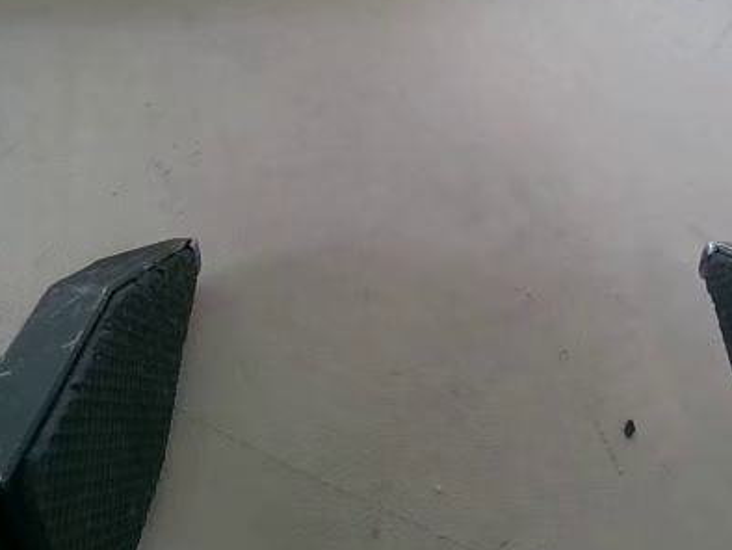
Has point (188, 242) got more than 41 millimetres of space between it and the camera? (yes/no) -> yes
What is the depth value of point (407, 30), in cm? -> Maybe 15.2 centimetres.
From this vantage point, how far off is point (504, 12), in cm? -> 16.7 centimetres, roughly.
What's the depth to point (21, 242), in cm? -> Estimated at 10.2 centimetres.
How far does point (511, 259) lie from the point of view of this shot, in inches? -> 4.8 inches from the camera.
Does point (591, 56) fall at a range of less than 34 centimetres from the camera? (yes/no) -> yes
